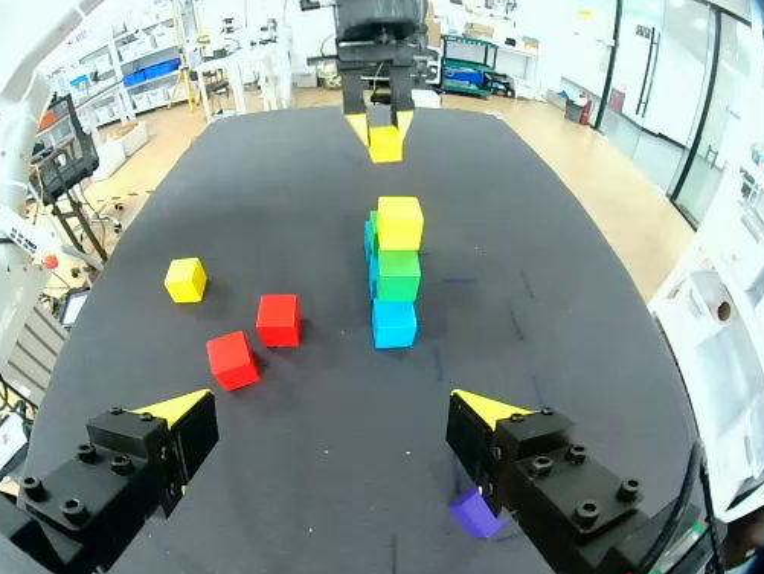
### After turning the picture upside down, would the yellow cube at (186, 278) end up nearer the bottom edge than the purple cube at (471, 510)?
yes

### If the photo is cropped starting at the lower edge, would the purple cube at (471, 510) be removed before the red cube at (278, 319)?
yes

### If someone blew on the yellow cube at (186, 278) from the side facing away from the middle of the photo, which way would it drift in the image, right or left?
right

